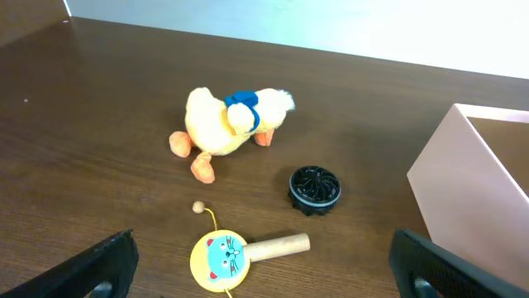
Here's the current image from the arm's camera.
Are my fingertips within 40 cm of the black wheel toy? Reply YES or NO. YES
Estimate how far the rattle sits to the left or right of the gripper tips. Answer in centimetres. 3.4 cm left
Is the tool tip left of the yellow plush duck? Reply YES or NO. NO
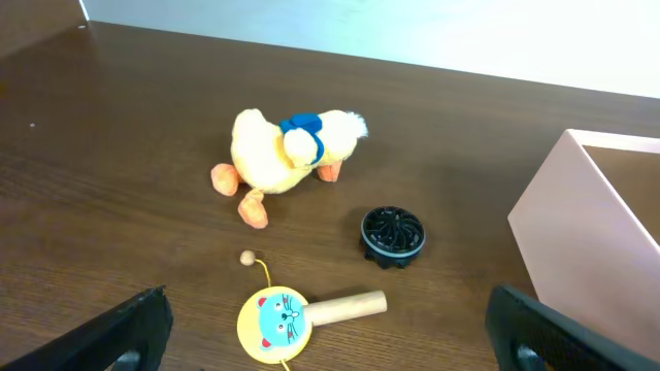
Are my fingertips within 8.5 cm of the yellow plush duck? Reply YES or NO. NO
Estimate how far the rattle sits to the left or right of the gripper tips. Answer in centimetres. 3.4 cm left
